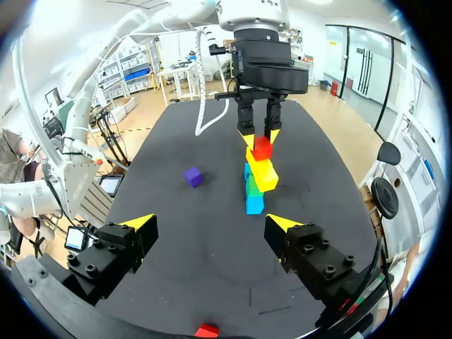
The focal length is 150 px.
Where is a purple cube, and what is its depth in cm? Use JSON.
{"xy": [192, 177], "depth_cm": 32.6}
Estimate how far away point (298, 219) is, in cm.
26.0
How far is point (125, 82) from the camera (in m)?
3.26
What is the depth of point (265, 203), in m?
0.30
